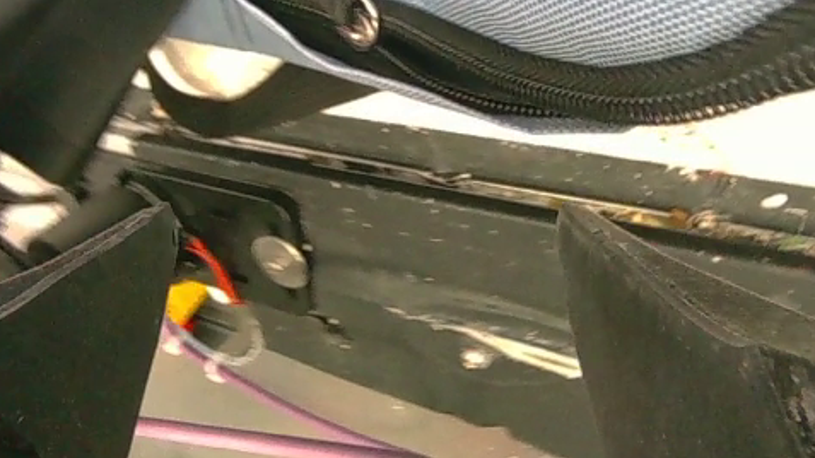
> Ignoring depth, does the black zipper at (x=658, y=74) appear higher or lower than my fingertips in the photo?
higher
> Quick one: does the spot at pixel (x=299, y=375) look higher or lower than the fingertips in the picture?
lower
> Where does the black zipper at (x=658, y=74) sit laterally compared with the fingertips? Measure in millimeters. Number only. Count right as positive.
43
